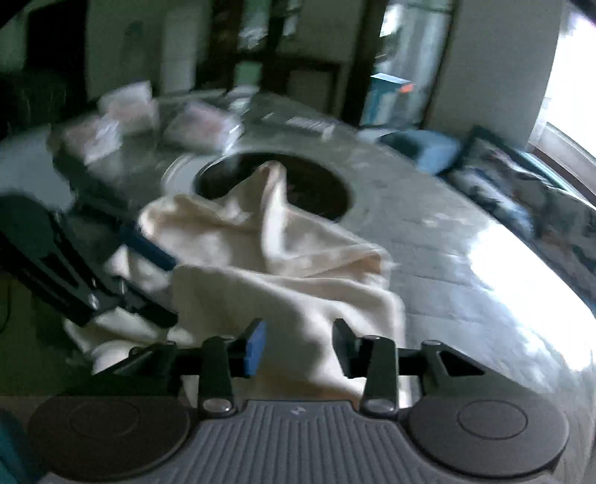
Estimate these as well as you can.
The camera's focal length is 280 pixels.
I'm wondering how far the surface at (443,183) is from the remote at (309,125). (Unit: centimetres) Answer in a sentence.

Between the remote at (309,125) and the surface at (443,183), the distance is 31.8 centimetres.

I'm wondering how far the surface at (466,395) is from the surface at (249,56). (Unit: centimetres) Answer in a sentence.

Between the surface at (249,56) and the surface at (466,395), the distance is 328.4 centimetres.

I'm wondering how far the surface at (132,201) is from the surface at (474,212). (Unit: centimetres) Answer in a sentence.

Between the surface at (474,212) and the surface at (132,201), the distance is 55.5 centimetres.

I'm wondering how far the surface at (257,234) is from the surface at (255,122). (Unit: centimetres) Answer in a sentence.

Between the surface at (255,122) and the surface at (257,234), the distance is 42.4 centimetres.

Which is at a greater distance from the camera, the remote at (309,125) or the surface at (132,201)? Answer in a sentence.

Of the pair the remote at (309,125) and the surface at (132,201), the one farther out is the remote at (309,125).

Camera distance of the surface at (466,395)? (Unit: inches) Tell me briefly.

The surface at (466,395) sits 2.1 inches from the camera.

